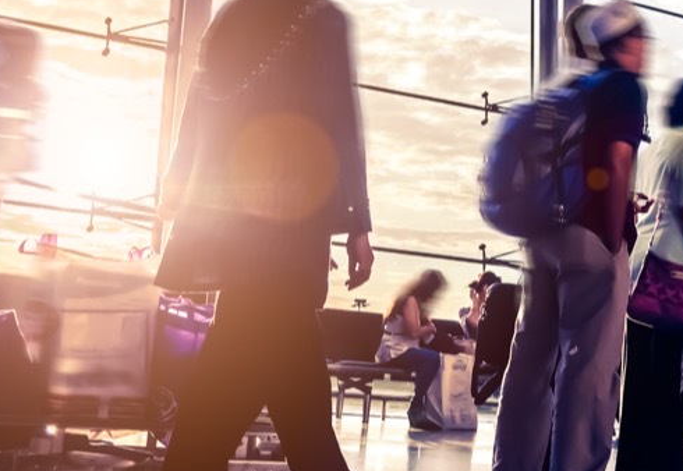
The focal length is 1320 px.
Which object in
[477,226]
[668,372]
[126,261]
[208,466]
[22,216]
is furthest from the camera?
[477,226]

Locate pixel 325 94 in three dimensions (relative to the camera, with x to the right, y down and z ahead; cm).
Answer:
(-3, -29, 266)

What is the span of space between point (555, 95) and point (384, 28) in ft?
17.5

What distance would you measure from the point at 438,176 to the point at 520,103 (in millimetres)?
5184

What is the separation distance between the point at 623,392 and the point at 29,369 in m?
2.09

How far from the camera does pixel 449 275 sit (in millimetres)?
8861

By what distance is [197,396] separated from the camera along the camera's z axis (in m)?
2.63

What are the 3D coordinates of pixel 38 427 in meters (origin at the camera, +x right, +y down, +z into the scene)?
(-0.66, 0.42, 3.01)

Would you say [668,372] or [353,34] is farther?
[668,372]

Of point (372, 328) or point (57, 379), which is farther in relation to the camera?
point (372, 328)

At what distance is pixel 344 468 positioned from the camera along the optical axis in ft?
9.03

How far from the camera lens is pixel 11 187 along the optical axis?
299 centimetres

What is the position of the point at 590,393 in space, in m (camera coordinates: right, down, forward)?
(0.65, 0.41, 3.41)

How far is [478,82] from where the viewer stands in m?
8.98

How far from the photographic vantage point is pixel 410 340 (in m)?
8.15

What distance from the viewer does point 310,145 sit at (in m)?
2.64

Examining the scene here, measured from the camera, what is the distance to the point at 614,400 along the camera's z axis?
3.46m

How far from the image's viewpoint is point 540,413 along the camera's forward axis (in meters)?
3.68

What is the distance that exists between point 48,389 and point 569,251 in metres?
1.34

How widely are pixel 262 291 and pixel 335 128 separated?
0.36 meters

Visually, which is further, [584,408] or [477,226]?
[477,226]

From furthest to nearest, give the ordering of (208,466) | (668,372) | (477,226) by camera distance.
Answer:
(477,226), (668,372), (208,466)

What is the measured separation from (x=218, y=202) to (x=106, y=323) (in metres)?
0.63
